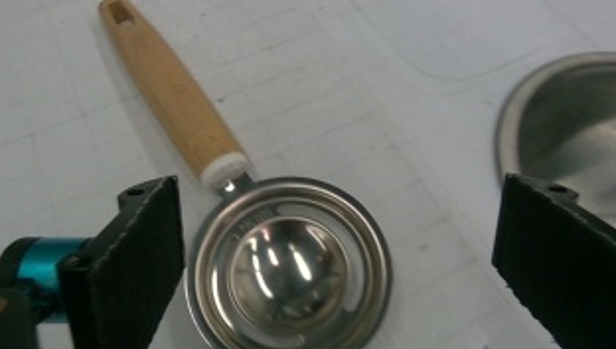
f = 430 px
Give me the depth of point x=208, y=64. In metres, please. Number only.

0.212

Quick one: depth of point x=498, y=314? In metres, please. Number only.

0.161

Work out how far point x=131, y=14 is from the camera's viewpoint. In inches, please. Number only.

8.1

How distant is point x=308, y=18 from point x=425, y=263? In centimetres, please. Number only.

14.1

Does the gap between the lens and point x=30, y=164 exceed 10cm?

yes

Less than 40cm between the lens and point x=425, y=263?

yes

